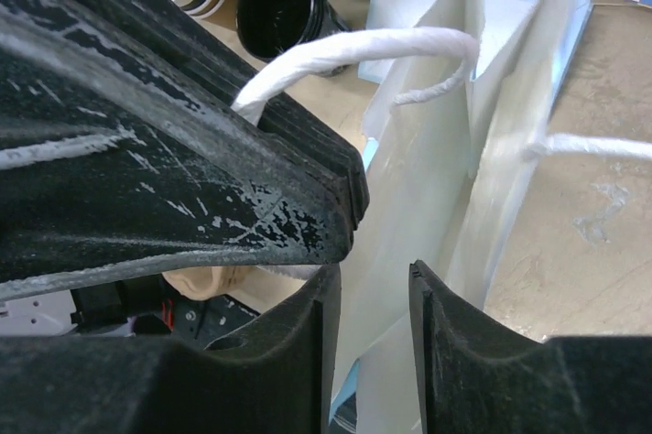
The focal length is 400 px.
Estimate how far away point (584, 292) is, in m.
0.370
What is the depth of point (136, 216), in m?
0.065
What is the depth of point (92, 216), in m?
0.067
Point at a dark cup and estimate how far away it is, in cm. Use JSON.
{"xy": [277, 23], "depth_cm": 39.5}
